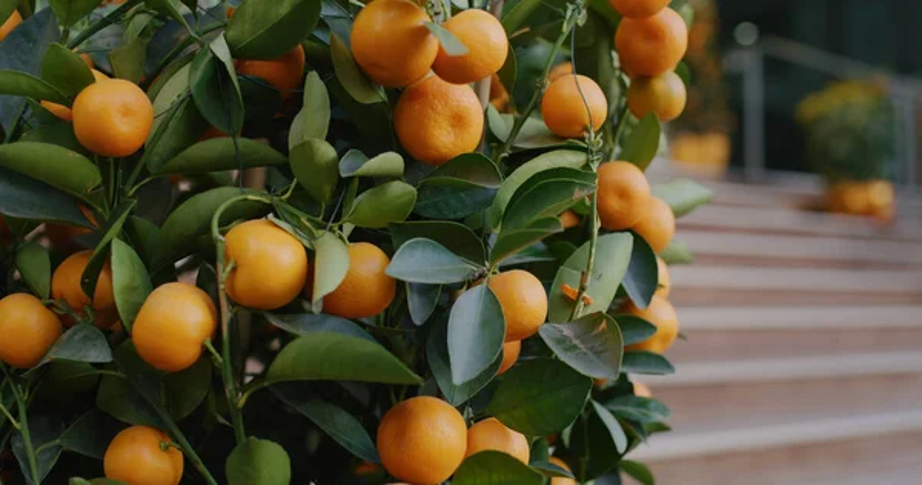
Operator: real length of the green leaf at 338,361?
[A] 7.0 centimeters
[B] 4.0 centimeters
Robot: [A]
